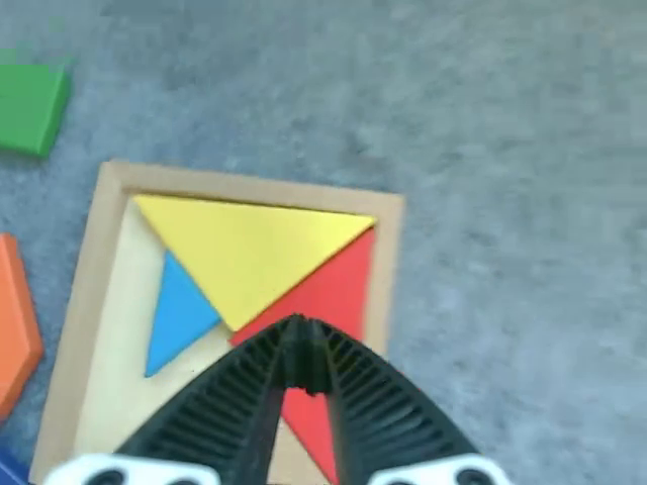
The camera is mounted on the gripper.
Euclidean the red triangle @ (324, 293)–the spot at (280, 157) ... 0.062 m
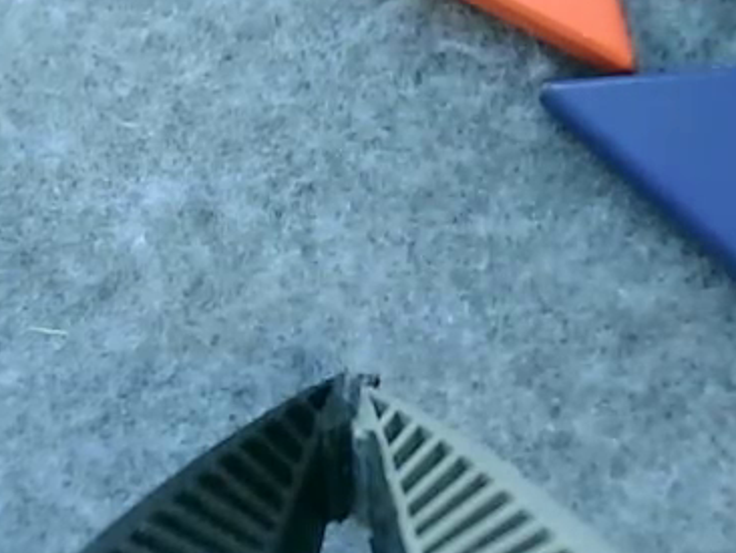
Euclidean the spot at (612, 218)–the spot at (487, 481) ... 0.049 m
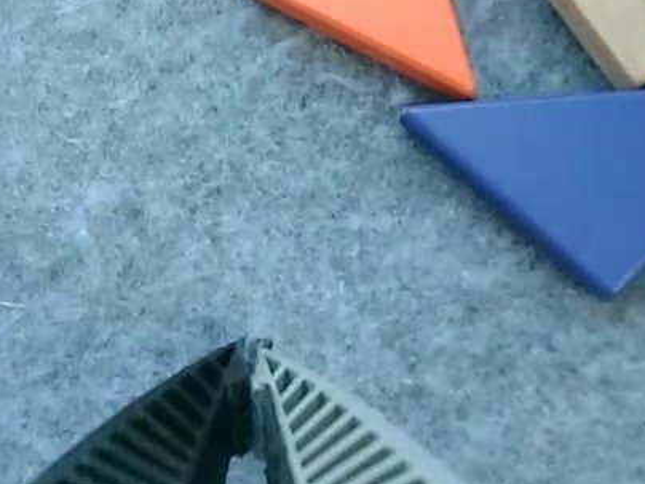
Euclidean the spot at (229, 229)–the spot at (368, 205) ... 0.027 m
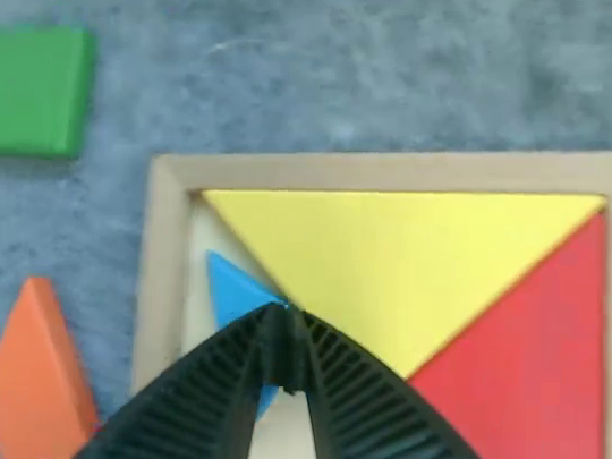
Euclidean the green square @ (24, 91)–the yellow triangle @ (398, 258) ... 0.110 m
